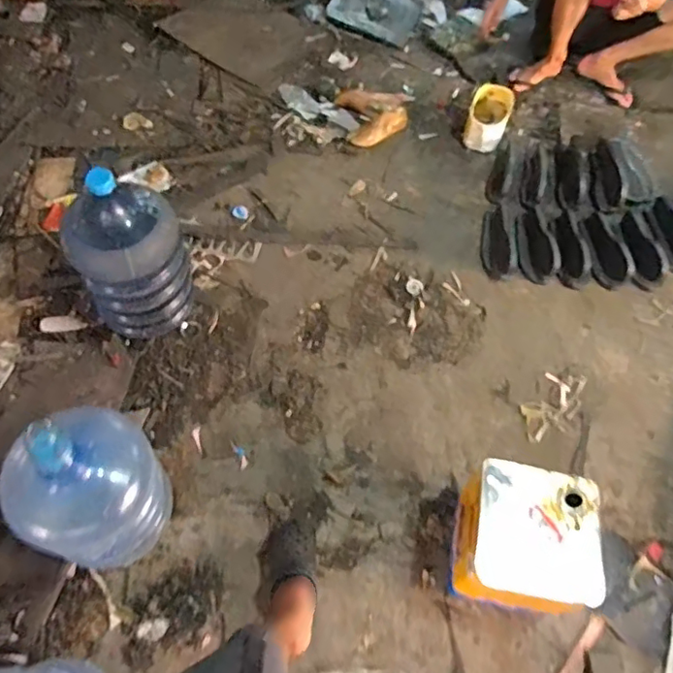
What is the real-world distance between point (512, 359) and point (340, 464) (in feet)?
1.828

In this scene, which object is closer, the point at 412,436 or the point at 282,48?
the point at 412,436

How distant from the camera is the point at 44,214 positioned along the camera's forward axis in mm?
1676

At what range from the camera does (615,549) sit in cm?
131.5

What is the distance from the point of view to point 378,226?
172.9 cm

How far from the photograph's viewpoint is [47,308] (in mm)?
1548

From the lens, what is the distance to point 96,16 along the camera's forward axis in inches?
80.57

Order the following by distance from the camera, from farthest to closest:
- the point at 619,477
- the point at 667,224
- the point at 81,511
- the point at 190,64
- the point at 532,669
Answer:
the point at 190,64 → the point at 667,224 → the point at 619,477 → the point at 532,669 → the point at 81,511

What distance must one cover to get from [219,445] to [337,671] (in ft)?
1.872

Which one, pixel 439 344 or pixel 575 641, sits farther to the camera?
pixel 439 344

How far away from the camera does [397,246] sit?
171.3 cm

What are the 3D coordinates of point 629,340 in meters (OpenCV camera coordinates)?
(0.826, 0.012, 1.581)

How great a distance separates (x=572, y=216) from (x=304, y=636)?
1376 millimetres

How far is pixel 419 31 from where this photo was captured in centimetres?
213.1

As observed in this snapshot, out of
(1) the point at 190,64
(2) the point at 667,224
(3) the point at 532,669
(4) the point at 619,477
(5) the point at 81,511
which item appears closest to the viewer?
(5) the point at 81,511

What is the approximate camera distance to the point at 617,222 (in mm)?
1694

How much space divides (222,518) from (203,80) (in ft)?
4.774

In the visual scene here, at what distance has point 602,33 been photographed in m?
1.948

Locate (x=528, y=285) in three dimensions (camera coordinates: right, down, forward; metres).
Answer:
(0.558, -0.148, 1.636)

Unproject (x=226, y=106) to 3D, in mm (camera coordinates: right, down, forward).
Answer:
(-374, -783, 1908)

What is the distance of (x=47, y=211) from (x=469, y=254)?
1274mm

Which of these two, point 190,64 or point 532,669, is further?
point 190,64

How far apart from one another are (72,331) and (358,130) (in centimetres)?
110.2
